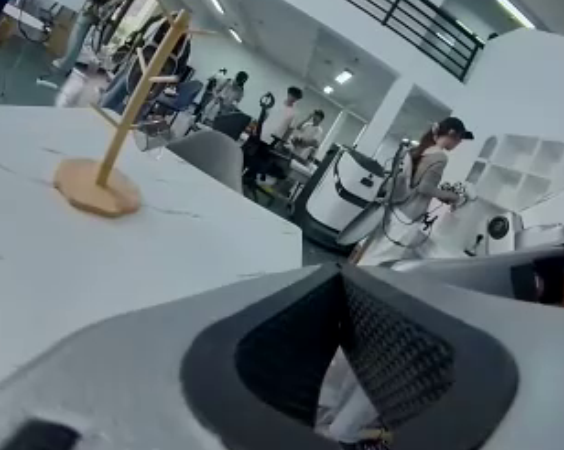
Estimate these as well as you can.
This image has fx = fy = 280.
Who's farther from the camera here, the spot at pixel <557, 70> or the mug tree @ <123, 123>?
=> The spot at pixel <557, 70>, I'd say.
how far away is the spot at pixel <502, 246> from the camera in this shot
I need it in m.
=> The camera is 0.16 m from the spot at pixel <502, 246>.
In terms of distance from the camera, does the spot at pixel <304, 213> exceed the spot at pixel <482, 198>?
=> Yes.
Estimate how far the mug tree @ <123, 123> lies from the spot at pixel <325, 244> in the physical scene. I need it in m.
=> Best guess: 2.63 m.
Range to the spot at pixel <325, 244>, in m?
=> Looks like 2.93 m.
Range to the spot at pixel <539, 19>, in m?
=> It's roughly 2.21 m from the lens.
